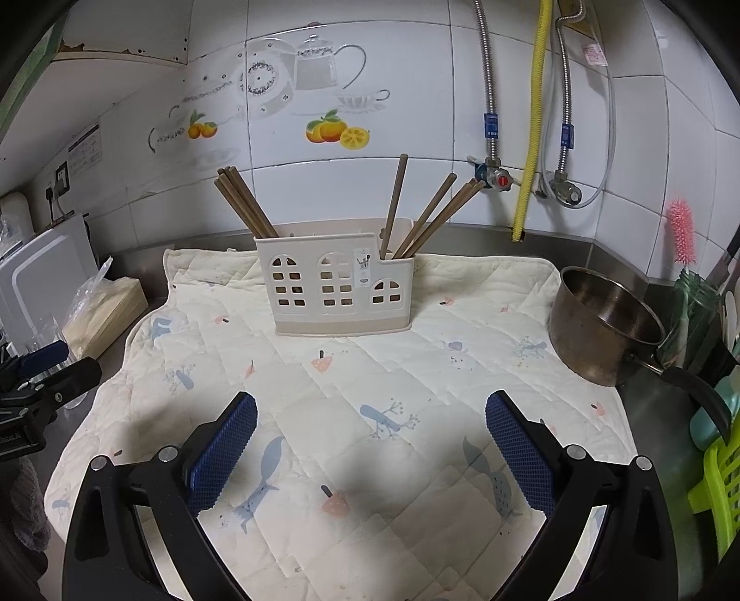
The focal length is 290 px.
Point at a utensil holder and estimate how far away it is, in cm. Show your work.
Pixel: (327, 280)
Edges: (265, 283), (412, 273)
Size in the image = √((412 - 265)² + (283 - 273)²) = 147 px
True size ≈ 18.9 cm
Depth = focal length × true size / size in the image = 290 × 18.9 / 147 = 37.3 cm
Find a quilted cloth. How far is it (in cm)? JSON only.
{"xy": [371, 482], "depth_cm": 21.4}
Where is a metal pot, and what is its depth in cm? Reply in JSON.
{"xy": [605, 332], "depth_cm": 24.3}
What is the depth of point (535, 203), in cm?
41.8
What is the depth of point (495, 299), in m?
0.446
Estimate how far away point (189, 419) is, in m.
0.262
